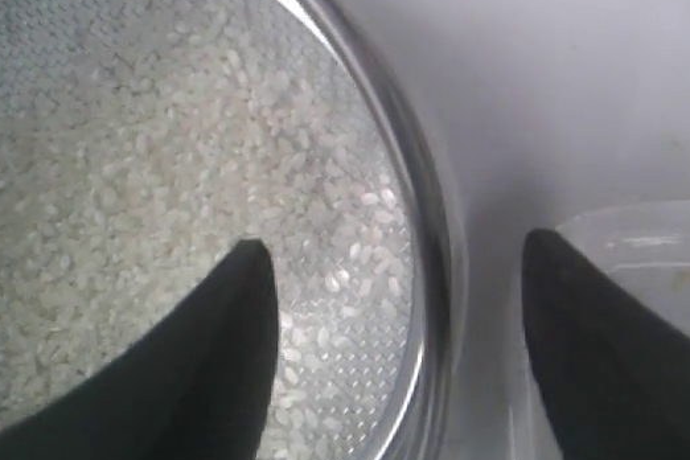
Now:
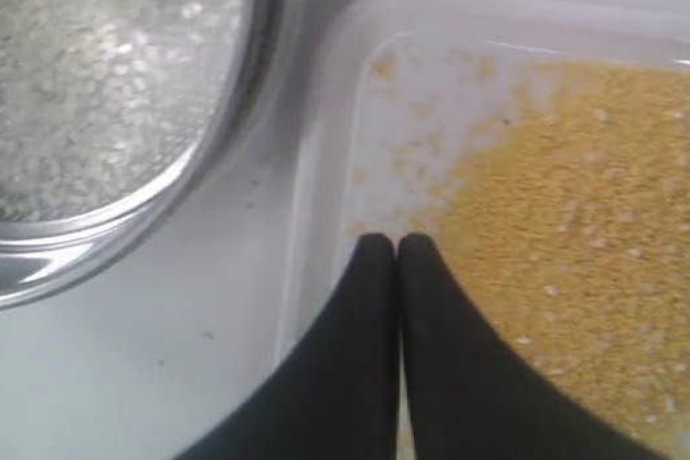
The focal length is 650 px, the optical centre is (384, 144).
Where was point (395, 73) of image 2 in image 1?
hidden
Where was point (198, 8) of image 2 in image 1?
[346, 276]
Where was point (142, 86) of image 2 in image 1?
[295, 378]
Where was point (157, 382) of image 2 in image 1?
out of view
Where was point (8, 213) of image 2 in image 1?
out of view
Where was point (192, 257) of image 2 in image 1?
out of view
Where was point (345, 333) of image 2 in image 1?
on the gripper
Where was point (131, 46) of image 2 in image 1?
hidden
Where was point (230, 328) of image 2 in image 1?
out of view
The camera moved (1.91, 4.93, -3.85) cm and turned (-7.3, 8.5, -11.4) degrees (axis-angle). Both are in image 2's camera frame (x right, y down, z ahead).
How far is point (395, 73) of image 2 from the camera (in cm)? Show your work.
Match in image 1: hidden, so can't triangulate
Depth ≈ 20.6 cm
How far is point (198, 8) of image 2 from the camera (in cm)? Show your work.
Match in image 1: (346, 276)
Lens distortion: small
Without the rotation = (346, 276) rotated by (7.3, -8.5, 11.4) degrees = (232, 174)
Parallax in y = 174 − 8 = 166 px
Pixels from centre = 174 − 144 = 30 px
Depth = (focal length × move down − pixels from centre × move ahead) / parallax = (650 × 4.93 − 30 × (-3.85)) / 166 = (3204.5 − (-115.5)) / 166 = 3320 / 166 = 20.0 cm
